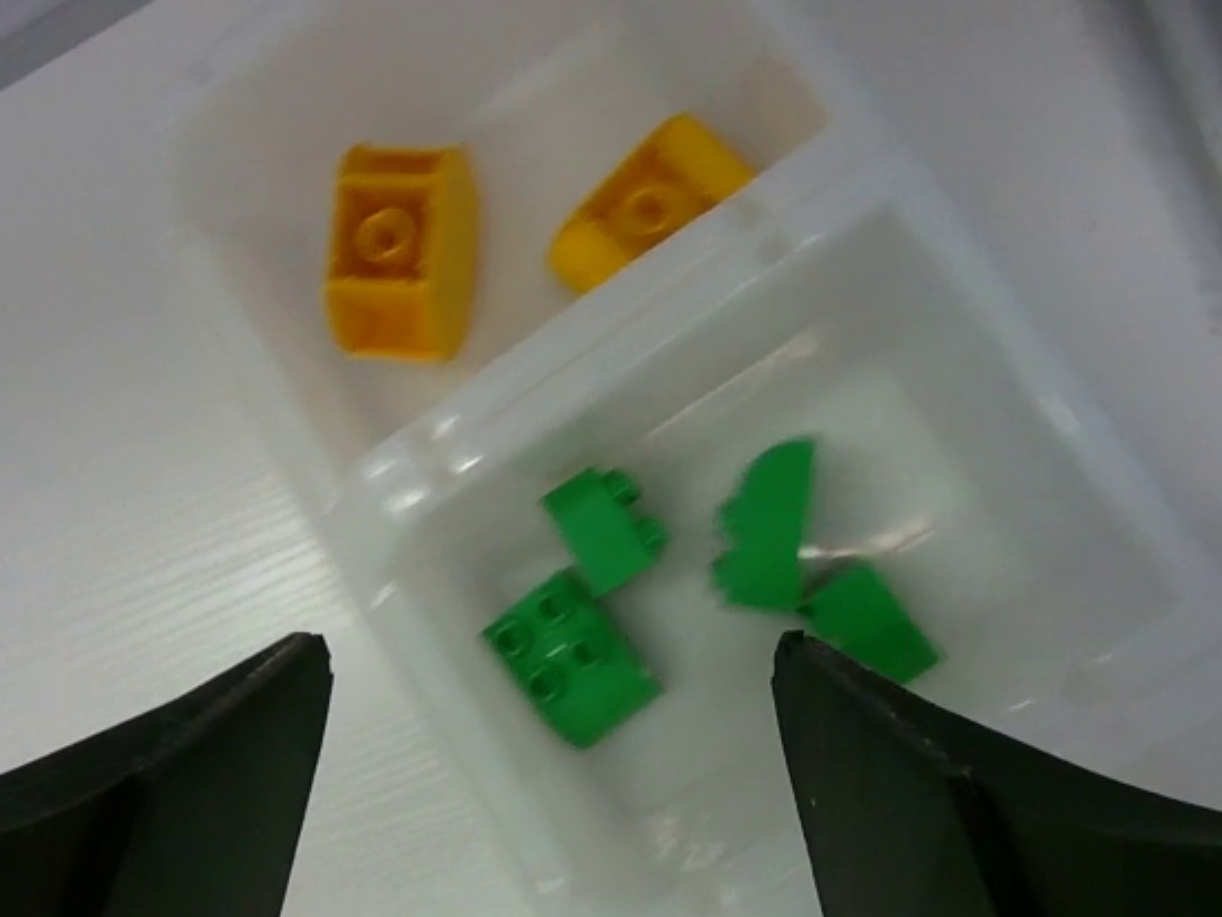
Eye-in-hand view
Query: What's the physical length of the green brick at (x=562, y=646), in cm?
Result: 4.5 cm
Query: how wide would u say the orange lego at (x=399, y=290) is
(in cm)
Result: 4.3 cm
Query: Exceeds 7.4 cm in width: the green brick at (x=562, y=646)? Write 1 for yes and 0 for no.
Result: 0
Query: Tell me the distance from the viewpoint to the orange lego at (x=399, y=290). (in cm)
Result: 23.9 cm
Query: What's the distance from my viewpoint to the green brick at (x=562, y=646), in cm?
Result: 24.9 cm
